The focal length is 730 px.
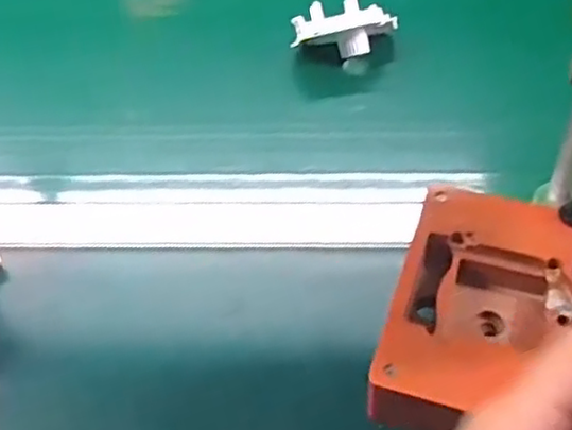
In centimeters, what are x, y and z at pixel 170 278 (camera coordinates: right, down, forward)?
(-8.5, 4.6, 53.5)

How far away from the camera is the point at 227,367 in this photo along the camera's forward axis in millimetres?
475

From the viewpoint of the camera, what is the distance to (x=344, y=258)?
0.51 meters

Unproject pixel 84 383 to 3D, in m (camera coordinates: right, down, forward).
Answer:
(-0.132, 0.110, 0.480)

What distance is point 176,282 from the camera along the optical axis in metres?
0.53

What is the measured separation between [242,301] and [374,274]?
9.2cm

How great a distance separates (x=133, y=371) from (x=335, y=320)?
138mm

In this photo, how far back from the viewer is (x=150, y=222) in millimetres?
578

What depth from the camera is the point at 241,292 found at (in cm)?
51.2

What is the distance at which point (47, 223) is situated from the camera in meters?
0.57

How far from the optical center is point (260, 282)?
0.52 m

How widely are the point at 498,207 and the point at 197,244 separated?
8.94 inches

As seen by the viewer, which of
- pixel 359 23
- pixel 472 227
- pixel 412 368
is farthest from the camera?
pixel 359 23

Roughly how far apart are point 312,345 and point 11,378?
0.20 meters

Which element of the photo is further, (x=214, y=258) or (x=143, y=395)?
(x=214, y=258)

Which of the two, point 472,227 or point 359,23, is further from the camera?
point 359,23

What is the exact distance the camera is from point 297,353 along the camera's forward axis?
1.532 ft

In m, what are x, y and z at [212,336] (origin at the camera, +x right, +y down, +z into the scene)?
(-0.049, 0.081, 0.494)

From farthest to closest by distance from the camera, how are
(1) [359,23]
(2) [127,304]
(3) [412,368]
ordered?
(1) [359,23] → (2) [127,304] → (3) [412,368]

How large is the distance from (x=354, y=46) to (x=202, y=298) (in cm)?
29.0

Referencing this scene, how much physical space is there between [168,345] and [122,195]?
16.0 centimetres

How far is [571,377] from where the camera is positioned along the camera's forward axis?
0.825 feet
